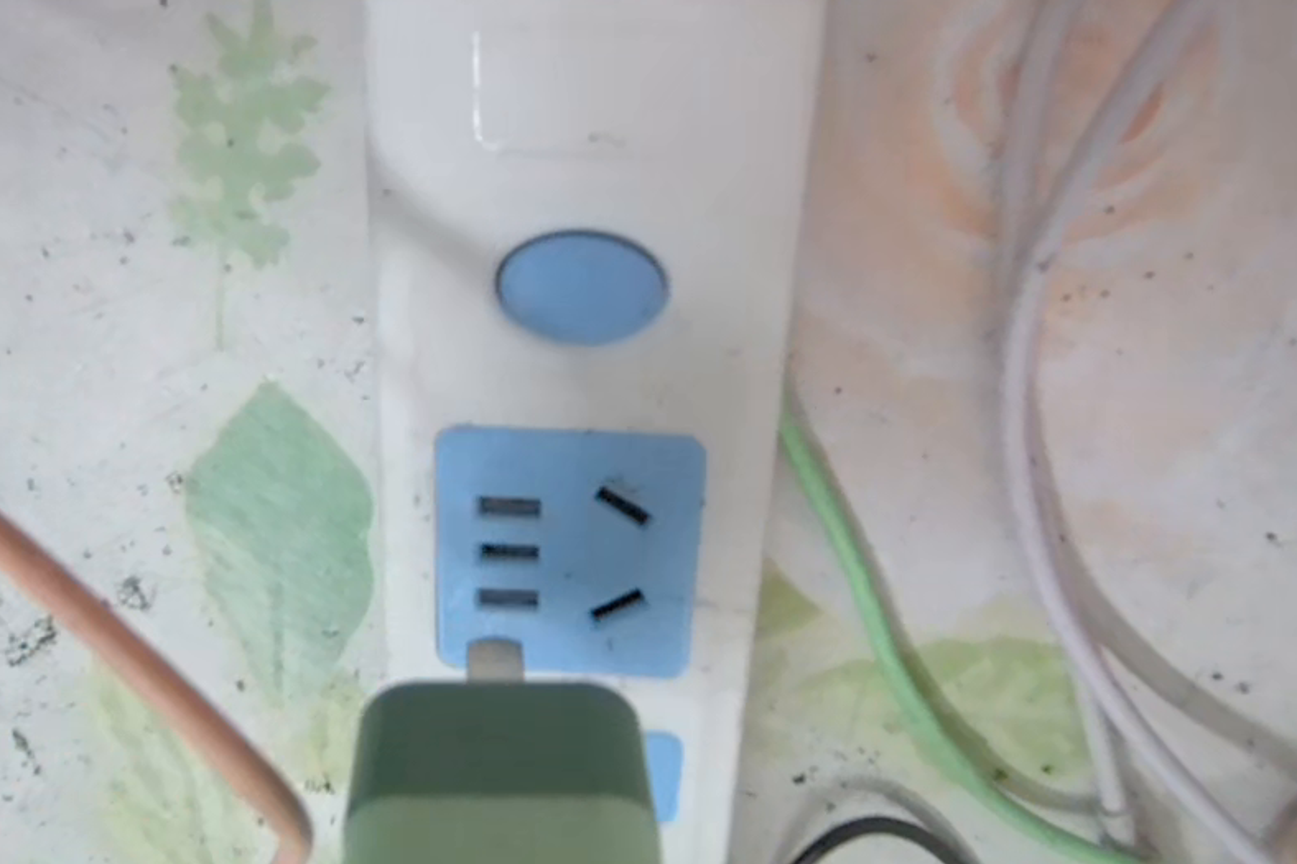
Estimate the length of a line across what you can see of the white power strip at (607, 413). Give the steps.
True size ~ 4.9 cm
Endpoints: (378, 387), (774, 433)
Size in the image = sqrt((774 - 378)**2 + (433 - 387)**2) = 399 px
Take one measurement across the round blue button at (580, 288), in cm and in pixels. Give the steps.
True size ~ 2.0 cm
Endpoints: (497, 288), (667, 288)
Size in the image = 667 - 497 = 170 px
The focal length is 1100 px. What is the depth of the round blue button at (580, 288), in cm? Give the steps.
Distance from the camera = focal length * true size / size in the image = 1100 * 2.0 / 170 = 12.9 cm
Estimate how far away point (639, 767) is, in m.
0.096
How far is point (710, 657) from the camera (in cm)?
14.9
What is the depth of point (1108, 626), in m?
0.175
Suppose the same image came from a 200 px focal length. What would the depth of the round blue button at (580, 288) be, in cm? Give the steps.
Distance from the camera = focal length * true size / size in the image = 200 * 2.0 / 170 = 2.4 cm
